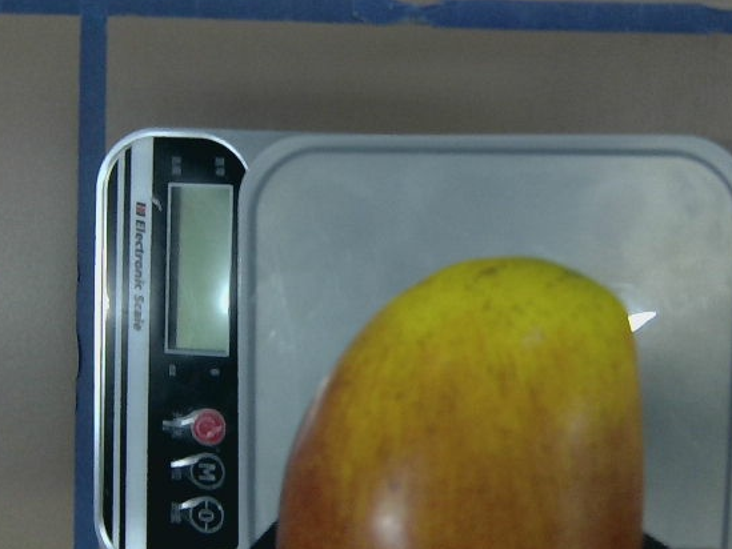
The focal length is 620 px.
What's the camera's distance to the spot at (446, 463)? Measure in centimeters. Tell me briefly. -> That's 10 centimetres.
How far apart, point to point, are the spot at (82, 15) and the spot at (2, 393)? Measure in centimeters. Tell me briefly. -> My estimate is 14 centimetres.
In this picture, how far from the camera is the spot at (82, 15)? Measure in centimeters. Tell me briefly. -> Somewhere near 22 centimetres.
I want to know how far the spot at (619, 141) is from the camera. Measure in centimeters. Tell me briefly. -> That's 17 centimetres.
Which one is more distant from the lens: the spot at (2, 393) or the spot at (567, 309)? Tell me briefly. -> The spot at (2, 393) is the more distant one.
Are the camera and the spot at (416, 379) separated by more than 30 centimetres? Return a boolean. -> false
